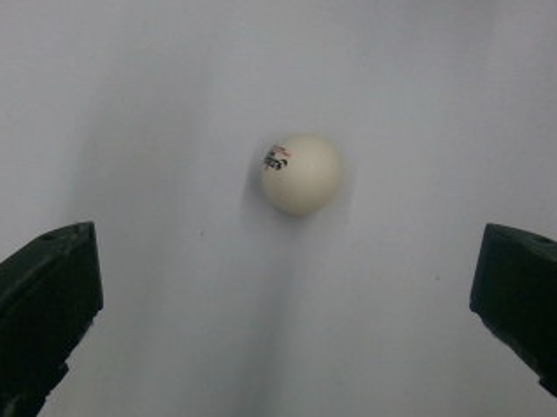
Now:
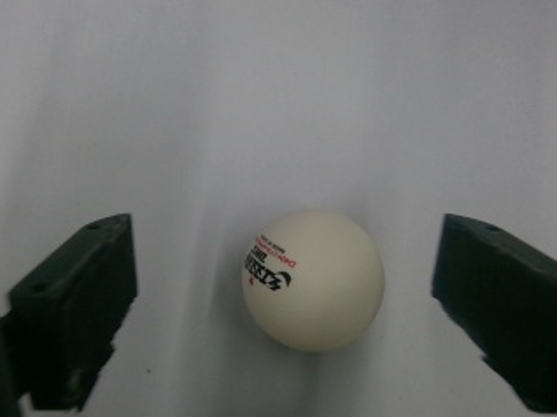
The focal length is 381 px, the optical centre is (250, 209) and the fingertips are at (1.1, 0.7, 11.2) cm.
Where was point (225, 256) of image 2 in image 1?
[252, 166]
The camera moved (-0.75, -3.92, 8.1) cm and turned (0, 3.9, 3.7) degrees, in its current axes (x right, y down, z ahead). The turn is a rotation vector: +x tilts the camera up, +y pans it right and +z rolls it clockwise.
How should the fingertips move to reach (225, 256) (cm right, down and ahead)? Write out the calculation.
Match in image 1: (252, 166)
Lens distortion: small
Corrected for the turn = (252, 166) rotated by (0, -3.9, -3.7) degrees = (223, 167)
Disparity in y = 167 - 256 = -89 px
Pixels from centre = 167 - 209 = -42 px
Depth = (focal length * move down - pixels from centre * move ahead) / disparity = (381 * (-3.92) - (-42) * 8.1) / (-89) = (-1493.52 - (-340.2)) / (-89) = -1153.32 / (-89) = 13.0 cm
Right of the camera = (x - centre x) * depth / focal length = (225 - 250) * 13.0 / 381 = -0.9 cm
Down from the camera = (y - centre y) * depth / focal length = (256 - 209) * 13.0 / 381 = 1.6 cm
Offset = (right, down, depth) - fingertips = (-0.9, 1.6, 13.0) - (1.1, 0.7, 11.2) = (-2.0, 0.9, 1.8) cm
If I closed now, would that point be between the fingertips? maybe
